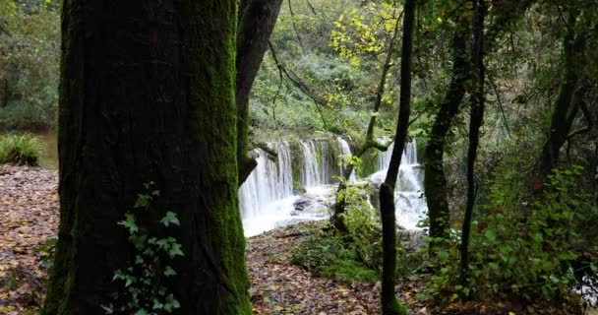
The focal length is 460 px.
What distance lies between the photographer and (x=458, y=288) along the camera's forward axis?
3816 millimetres

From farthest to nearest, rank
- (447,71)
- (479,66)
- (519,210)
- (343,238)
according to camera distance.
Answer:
(343,238) > (519,210) > (447,71) > (479,66)

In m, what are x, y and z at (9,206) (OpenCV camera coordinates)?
(-4.71, 0.79, 7.48)

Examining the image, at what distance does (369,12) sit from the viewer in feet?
34.1

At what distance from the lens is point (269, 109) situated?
687 inches

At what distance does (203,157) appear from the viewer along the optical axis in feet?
8.55

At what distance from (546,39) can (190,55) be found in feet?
19.1

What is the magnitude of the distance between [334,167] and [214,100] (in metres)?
13.9

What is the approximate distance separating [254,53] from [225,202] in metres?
2.14

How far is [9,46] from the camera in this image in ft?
46.2

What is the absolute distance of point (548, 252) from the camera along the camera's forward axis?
4.15 metres

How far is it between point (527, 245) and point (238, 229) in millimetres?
2579

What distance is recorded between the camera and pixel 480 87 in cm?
376

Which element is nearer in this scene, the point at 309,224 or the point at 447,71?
the point at 447,71

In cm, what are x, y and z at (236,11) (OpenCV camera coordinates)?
(-40, -94, 296)

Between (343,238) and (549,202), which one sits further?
(343,238)

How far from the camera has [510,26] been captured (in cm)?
487

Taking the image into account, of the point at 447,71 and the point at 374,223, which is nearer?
the point at 447,71

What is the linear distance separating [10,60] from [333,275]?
15291 millimetres

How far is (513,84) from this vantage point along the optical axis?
30.8 feet

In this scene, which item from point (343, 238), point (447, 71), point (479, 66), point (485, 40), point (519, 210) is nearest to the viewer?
point (479, 66)

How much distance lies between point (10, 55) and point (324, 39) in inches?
484

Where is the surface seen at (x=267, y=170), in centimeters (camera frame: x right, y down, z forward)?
(-98, 41, 1410)
